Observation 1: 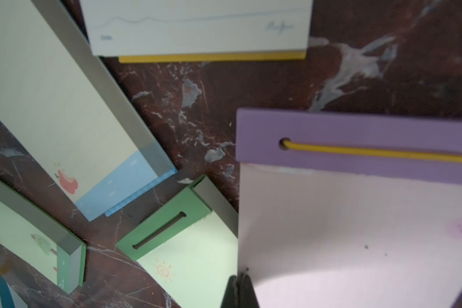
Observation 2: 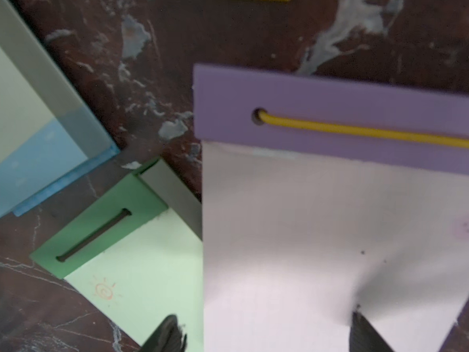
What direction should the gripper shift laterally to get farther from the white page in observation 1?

Right

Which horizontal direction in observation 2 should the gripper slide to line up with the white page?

Right

